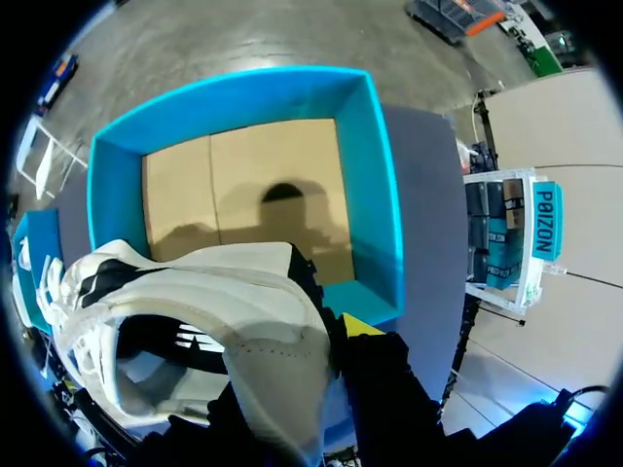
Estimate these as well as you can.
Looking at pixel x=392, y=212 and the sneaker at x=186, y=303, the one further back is pixel x=392, y=212.
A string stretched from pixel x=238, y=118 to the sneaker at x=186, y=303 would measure 281 mm.
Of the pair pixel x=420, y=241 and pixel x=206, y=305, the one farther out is pixel x=420, y=241.
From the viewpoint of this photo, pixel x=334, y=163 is 322 mm away.
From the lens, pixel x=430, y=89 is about 1243 mm away.
